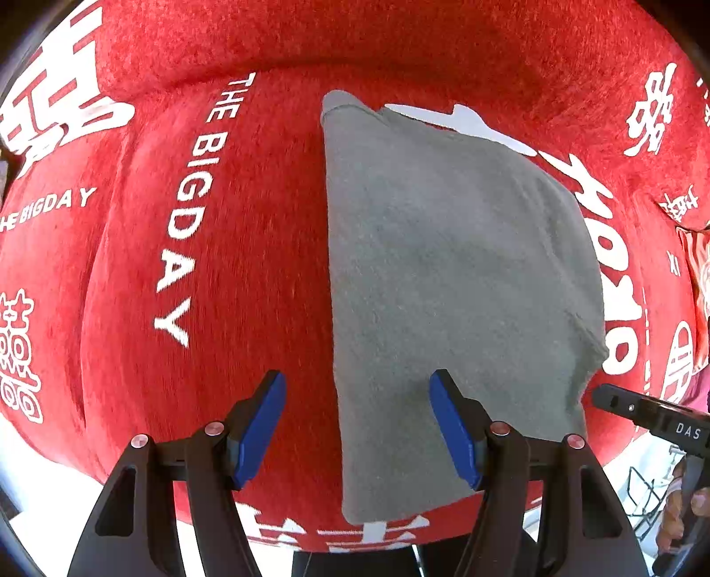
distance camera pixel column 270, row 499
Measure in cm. 16.1 cm
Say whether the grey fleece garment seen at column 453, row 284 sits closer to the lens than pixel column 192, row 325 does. yes
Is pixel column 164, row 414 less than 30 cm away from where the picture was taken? yes
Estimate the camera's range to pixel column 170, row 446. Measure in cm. 6.6 cm
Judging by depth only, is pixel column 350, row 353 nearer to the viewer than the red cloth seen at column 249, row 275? yes
